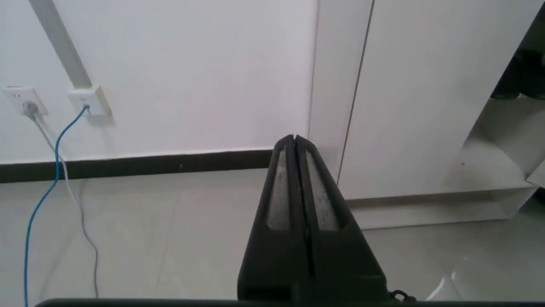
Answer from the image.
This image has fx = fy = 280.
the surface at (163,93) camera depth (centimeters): 76
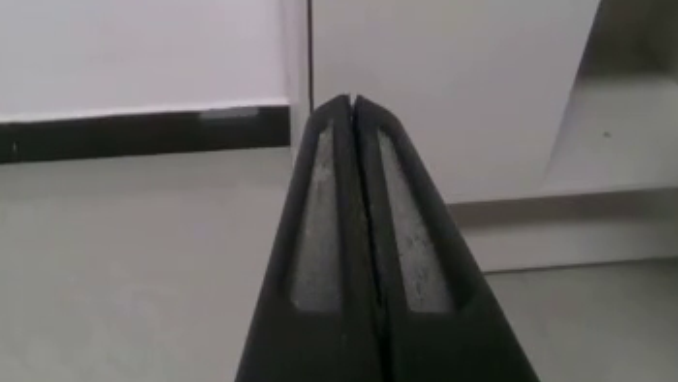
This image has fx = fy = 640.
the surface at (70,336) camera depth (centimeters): 75
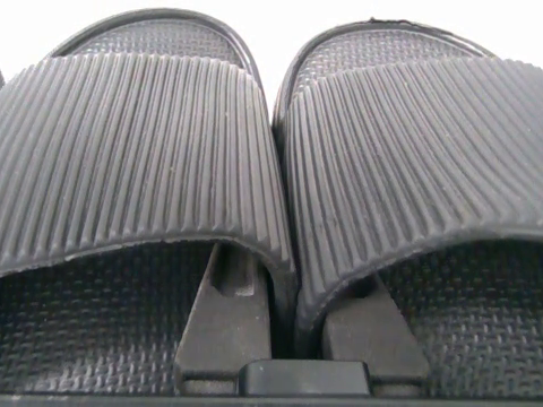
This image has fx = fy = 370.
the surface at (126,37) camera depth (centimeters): 12
